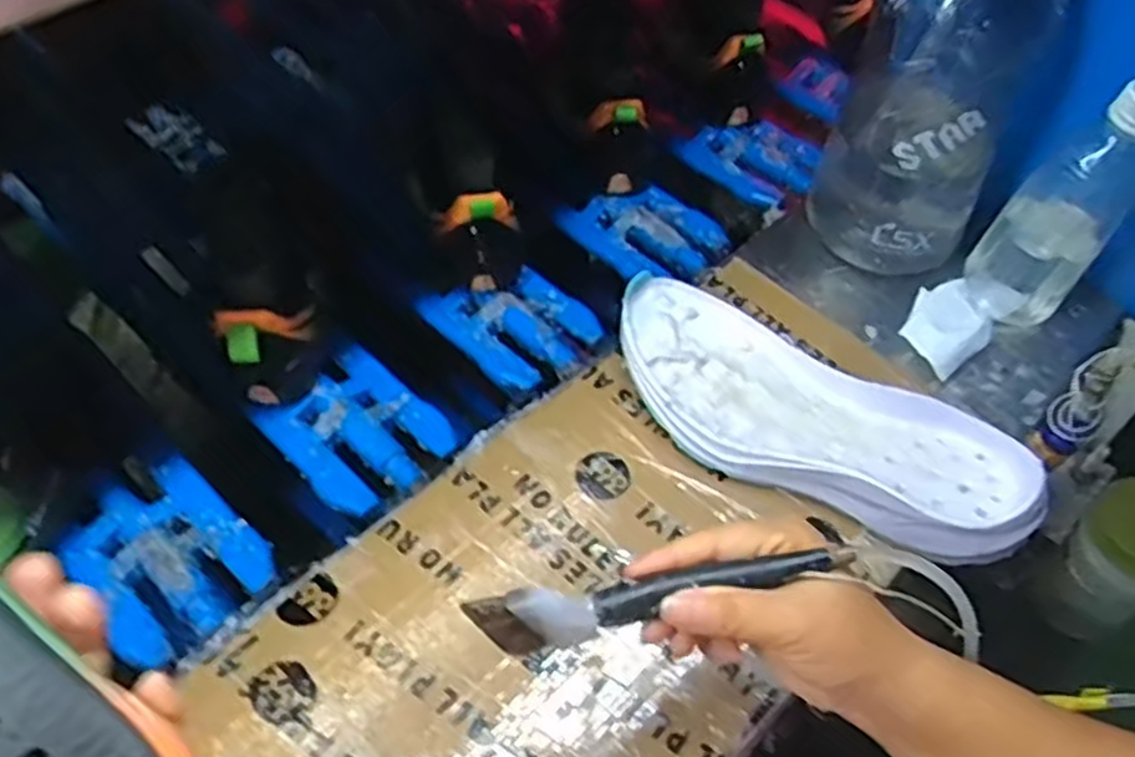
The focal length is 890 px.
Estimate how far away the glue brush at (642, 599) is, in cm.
37.1
